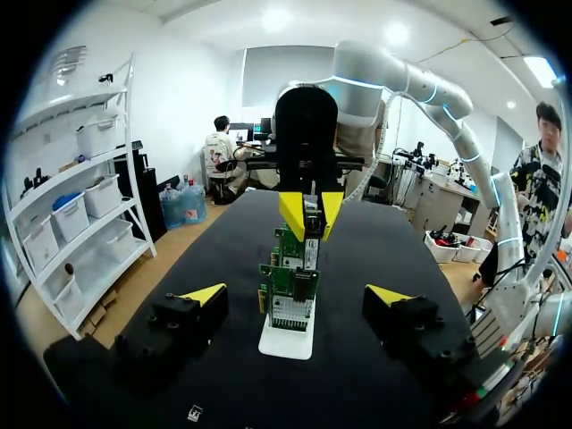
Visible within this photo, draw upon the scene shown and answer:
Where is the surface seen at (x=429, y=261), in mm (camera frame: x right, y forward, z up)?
(386, 429, -123)

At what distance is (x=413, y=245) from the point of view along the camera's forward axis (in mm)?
500

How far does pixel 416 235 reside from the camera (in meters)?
0.554

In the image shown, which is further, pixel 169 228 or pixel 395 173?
pixel 395 173

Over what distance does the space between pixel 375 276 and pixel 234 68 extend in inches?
147.97

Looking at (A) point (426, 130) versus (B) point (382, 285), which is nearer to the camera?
(B) point (382, 285)

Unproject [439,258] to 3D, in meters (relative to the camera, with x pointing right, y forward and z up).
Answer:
(1.487, 1.486, -0.414)

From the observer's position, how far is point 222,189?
229.7 cm

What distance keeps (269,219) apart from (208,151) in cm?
194.4

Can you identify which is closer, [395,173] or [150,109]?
[150,109]

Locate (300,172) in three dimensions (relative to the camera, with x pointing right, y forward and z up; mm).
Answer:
(7, 203, 50)

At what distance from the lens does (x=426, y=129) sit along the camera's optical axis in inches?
91.45

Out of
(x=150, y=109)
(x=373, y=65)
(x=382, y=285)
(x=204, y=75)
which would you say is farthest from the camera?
(x=204, y=75)

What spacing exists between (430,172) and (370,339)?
7.428ft

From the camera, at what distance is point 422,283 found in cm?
35.7

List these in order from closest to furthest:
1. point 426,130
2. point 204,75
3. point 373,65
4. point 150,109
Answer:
point 373,65 < point 150,109 < point 204,75 < point 426,130

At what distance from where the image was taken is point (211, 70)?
81.77 inches

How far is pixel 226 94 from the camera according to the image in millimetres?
2717

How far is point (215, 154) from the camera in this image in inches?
80.73

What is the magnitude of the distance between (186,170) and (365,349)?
2.835m

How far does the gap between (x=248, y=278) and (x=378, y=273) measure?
0.295m

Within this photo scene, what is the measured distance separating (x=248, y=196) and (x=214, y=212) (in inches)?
65.24

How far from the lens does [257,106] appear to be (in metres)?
2.777
